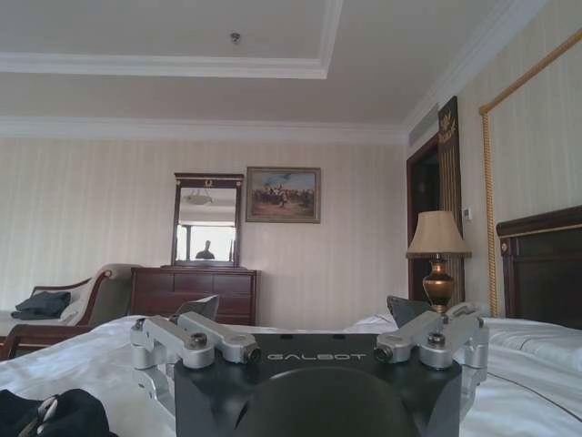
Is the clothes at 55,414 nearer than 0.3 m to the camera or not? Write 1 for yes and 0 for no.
0
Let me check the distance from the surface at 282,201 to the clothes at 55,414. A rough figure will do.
About 3.3 m apart.
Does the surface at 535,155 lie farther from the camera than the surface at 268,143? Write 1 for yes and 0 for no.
0
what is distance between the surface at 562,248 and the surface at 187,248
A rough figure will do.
It comes to 3.1 m.
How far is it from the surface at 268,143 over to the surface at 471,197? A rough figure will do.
Around 2.2 m, point to point.
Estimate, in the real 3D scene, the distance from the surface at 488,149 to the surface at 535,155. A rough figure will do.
0.4 m
